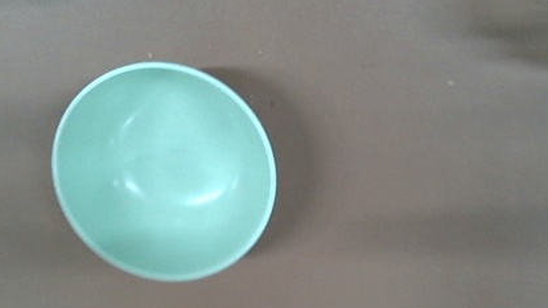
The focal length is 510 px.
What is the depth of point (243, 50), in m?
0.32
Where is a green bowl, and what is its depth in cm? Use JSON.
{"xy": [167, 169], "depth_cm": 35.5}
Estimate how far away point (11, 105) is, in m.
0.36
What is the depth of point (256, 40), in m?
0.32
